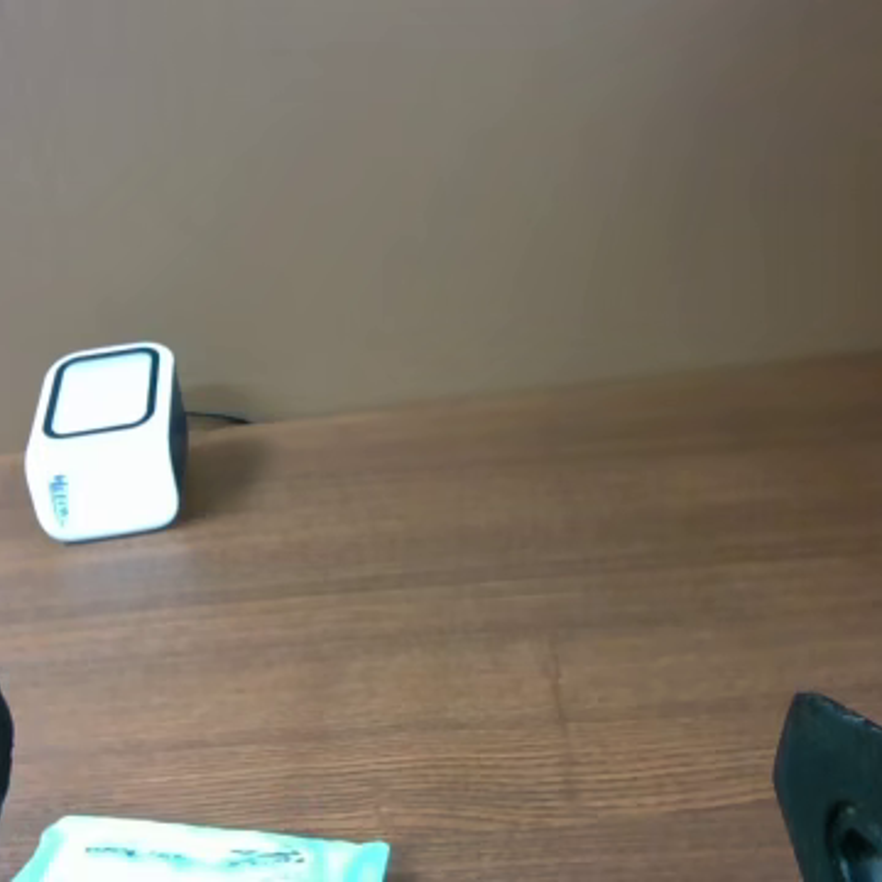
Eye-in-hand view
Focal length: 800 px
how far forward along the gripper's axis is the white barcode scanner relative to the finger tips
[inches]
14.9 inches in the pointing direction.
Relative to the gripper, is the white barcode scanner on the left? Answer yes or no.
Yes.
